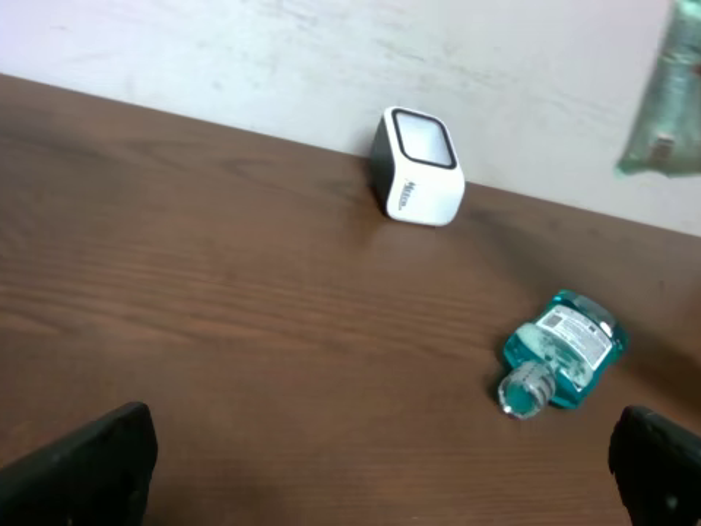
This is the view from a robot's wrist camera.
- What's the camera depth reading for the bottle at <562, 348>, in centimetres?
= 36.4
- From the jaws, how far left or right is the bottle at <562, 348>, in centimetres? Count right as positive.
= 14.0
